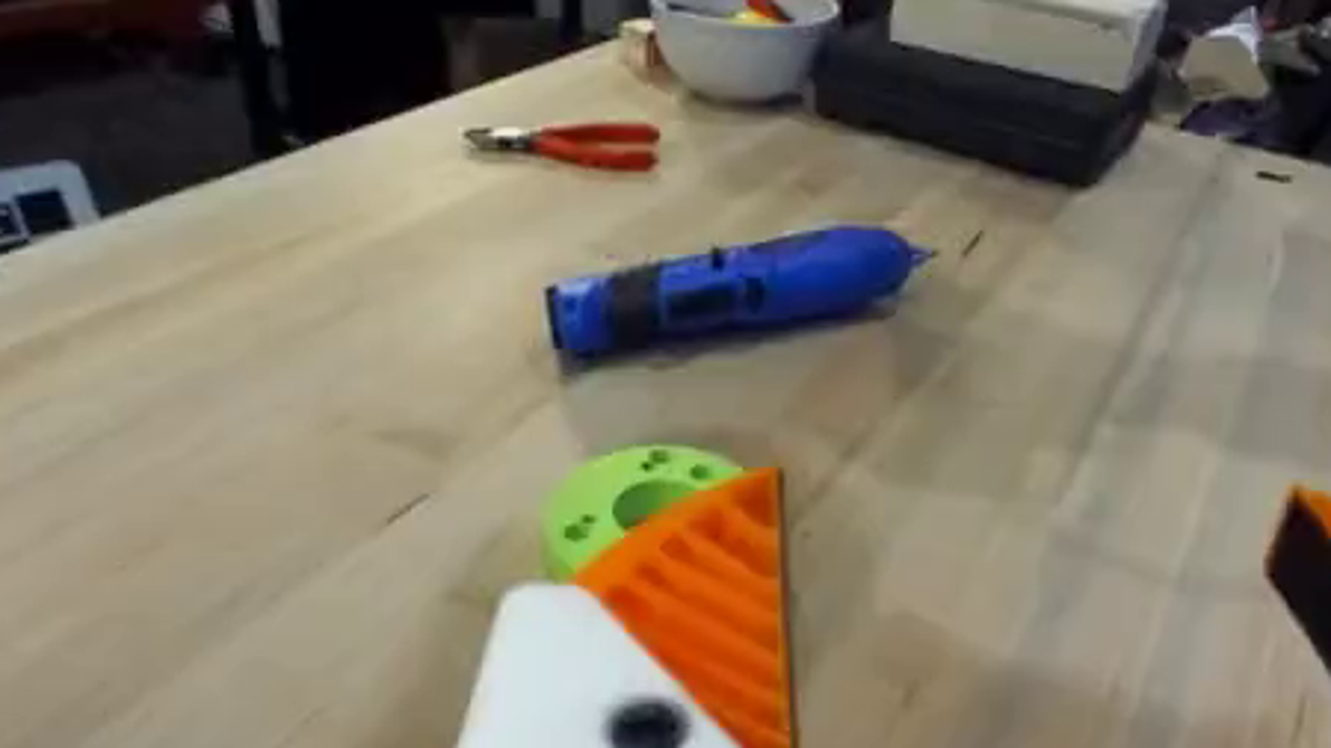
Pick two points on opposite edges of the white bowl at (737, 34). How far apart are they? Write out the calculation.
Real size ≈ 12.8 cm
Edge pixels: (658, 38), (823, 38)
Apparent size = 823 − 658 = 165 px
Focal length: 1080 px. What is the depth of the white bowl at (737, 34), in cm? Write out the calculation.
Distance = focal length × real size / apparent size = 1080 × 12.8 / 165 = 83.8 cm
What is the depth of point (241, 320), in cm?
53.4
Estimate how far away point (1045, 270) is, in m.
0.667
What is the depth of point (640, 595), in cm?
15.9
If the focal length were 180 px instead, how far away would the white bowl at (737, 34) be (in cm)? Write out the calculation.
Distance = focal length × real size / apparent size = 180 × 12.8 / 165 = 14.0 cm
